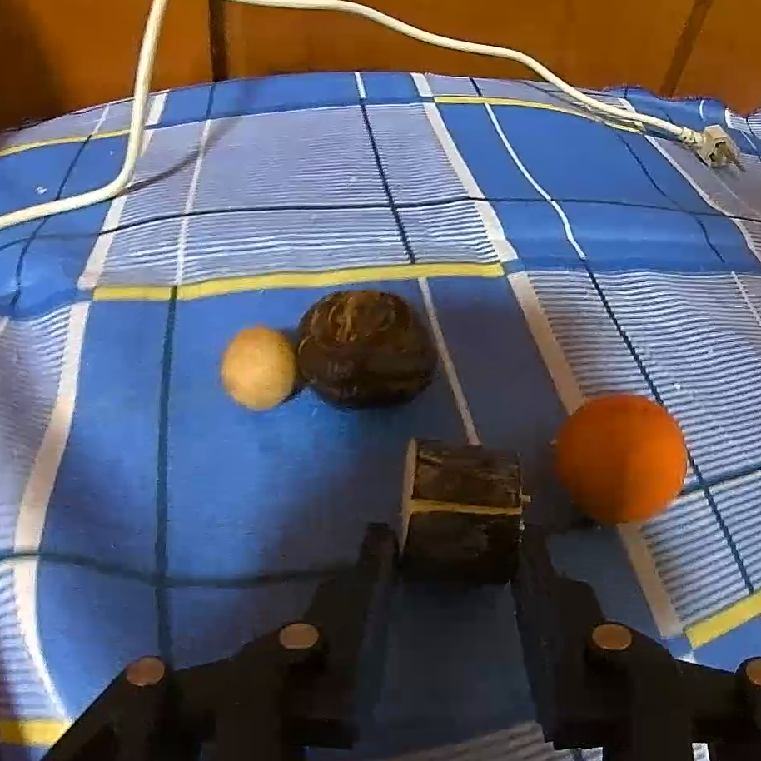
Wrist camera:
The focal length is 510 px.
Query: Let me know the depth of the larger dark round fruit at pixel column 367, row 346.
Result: The depth is 14.7 cm.
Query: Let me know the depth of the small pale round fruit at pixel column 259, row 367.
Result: The depth is 13.9 cm.
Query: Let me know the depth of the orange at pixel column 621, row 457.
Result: The depth is 13.3 cm.
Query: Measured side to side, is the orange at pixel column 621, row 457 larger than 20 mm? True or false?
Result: True.
